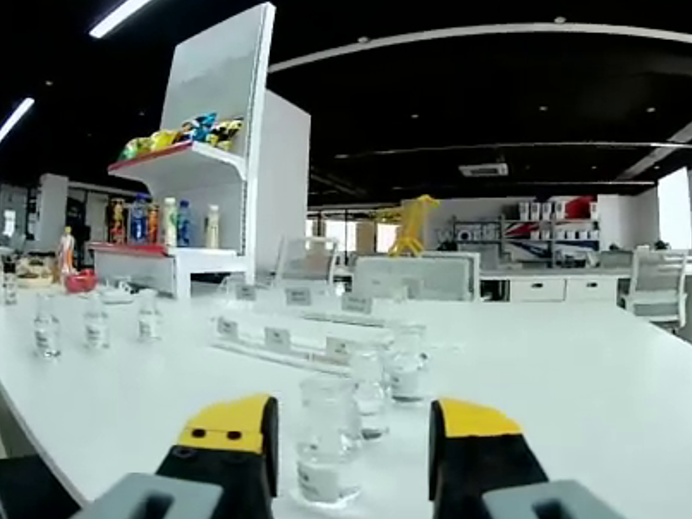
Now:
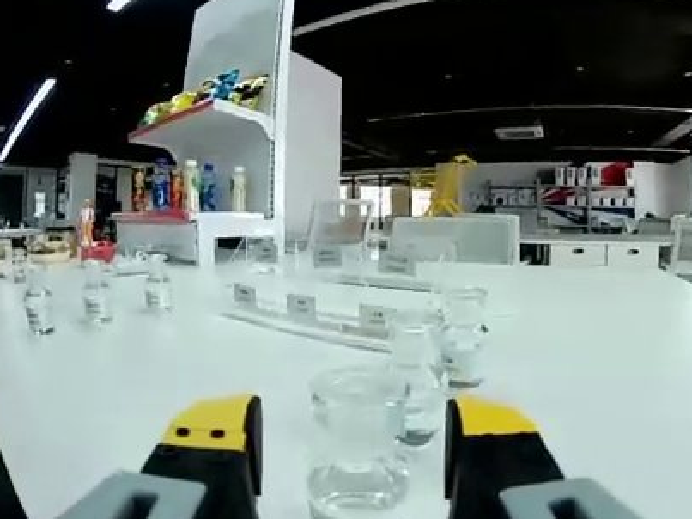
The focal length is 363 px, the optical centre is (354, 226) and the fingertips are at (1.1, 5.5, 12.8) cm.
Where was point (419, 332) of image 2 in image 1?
[368, 356]
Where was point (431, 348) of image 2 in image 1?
[379, 369]
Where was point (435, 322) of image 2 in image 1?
[383, 350]
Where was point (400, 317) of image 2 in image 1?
[360, 347]
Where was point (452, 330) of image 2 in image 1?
[398, 357]
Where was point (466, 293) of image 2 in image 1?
[409, 328]
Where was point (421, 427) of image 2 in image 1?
[373, 426]
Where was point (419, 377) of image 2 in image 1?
[369, 390]
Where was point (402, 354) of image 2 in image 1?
[358, 375]
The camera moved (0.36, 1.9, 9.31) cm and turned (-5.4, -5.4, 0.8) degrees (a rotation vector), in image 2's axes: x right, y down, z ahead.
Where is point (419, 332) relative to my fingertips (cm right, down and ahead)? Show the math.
In image 1: (368, 356)
Lens distortion: too large to triangulate
Estimated depth ≈ 20.6 cm
Right of the camera ≈ 3.8 cm
Down from the camera ≈ 6.3 cm
Offset = (right, down, depth) - fingertips = (3.8, 6.3, 20.6) - (1.1, 5.5, 12.8) = (2.7, 0.8, 7.8) cm
Is that point where the fingertips would close? no
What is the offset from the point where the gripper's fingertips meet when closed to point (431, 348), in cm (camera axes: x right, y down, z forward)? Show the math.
In image 1: (379, 369)
Lens distortion: too large to triangulate
Estimated depth ≈ 20.9 cm
Right of the camera ≈ 4.7 cm
Down from the camera ≈ 7.4 cm
Offset = (right, down, depth) - fingertips = (4.7, 7.4, 20.9) - (1.1, 5.5, 12.8) = (3.6, 1.9, 8.1) cm
Is that point where the fingertips would close? no
